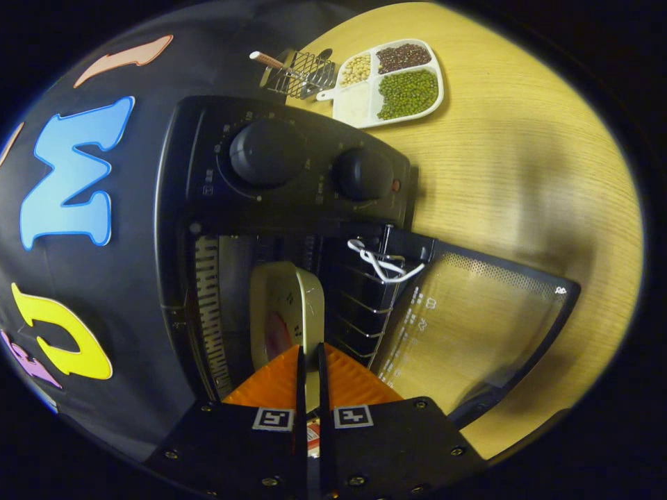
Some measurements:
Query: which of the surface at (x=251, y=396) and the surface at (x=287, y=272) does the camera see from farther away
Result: the surface at (x=287, y=272)
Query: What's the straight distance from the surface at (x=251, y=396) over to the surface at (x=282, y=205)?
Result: 0.109 m
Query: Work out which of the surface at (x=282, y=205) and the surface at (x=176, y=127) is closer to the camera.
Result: the surface at (x=176, y=127)
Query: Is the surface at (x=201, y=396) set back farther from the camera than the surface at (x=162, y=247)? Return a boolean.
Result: true
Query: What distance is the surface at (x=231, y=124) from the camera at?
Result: 0.081 m
